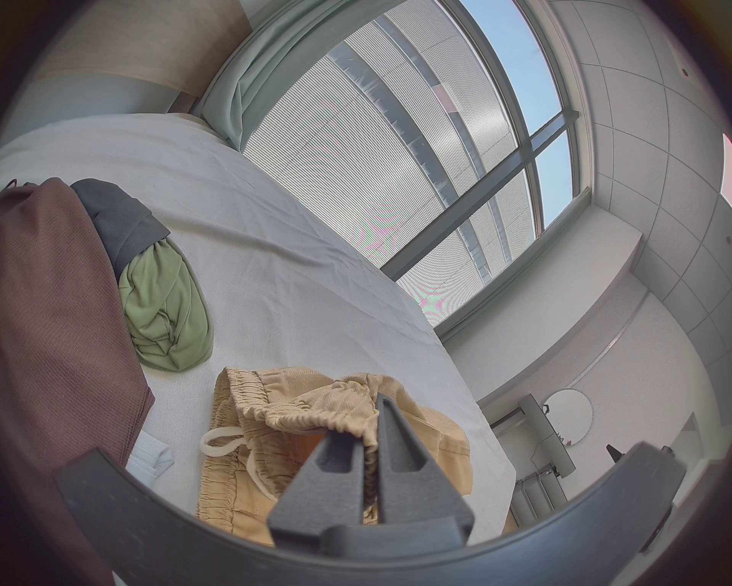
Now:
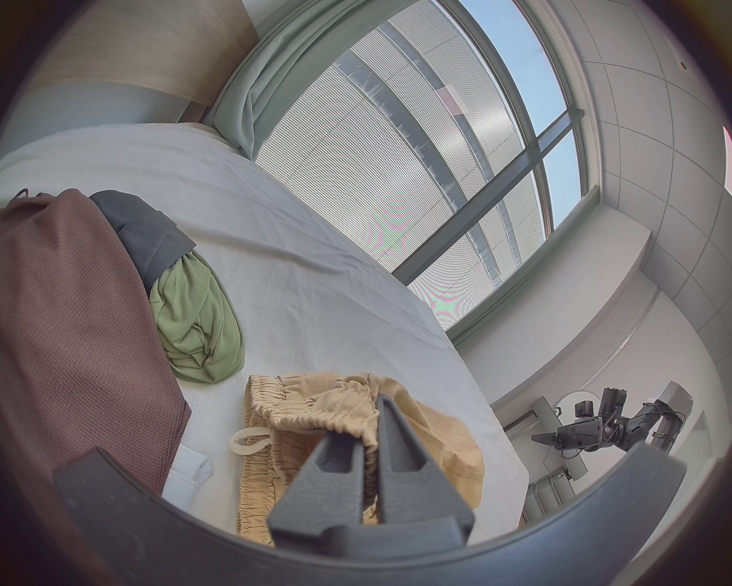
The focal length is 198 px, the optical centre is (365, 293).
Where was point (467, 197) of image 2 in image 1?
[458, 194]
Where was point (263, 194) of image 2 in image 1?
[248, 185]
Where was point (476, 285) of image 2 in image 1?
[466, 283]
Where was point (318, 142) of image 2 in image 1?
[307, 134]
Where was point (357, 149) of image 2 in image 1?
[347, 142]
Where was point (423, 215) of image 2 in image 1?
[412, 210]
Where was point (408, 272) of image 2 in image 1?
[396, 268]
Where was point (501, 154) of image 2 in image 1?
[494, 154]
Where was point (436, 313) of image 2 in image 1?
[424, 310]
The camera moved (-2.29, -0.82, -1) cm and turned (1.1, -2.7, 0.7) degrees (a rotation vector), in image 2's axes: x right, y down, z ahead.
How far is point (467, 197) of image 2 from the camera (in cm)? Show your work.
Same point in image 1: (458, 194)
Lens distortion: too large to triangulate
Estimated depth: about 133.0 cm
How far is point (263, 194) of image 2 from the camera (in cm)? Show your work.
Same point in image 1: (248, 185)
Lens distortion: too large to triangulate
Estimated depth: about 58.7 cm
